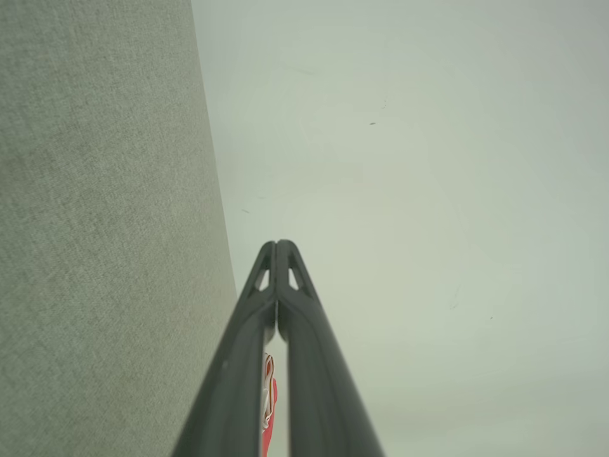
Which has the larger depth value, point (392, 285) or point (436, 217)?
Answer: point (392, 285)
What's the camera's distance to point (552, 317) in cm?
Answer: 46.5
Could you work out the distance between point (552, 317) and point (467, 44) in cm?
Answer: 39.5
